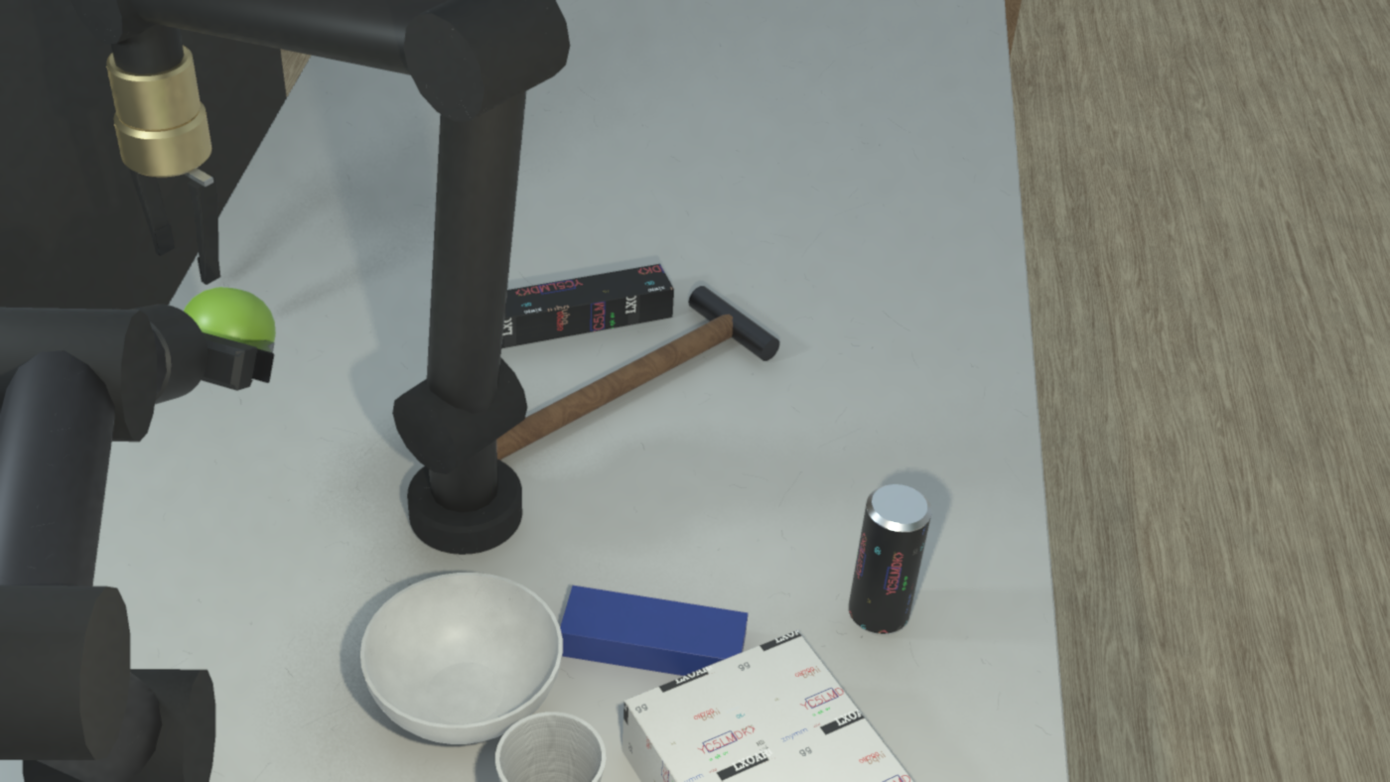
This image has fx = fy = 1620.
Let me know the depth of the can located at (889,558). Measure in m. Leave out the unit. 1.31
Which is the more faraway one, the bowl located at (462,656) or the hammer located at (645,369)? hammer
How far into the scene is the box located at (587,305), counting from the camera in m? Leave out the unit. 1.64
which one closer to camera, the surface at (566,13) or the surface at (707,579)? surface at (707,579)
Length of the straight line joining the bowl located at (462,656) and the can located at (889,558) in m? Leave out the unit. 0.36
What distance is the surface at (387,387) from the camera at in m? Leave out the unit. 1.58
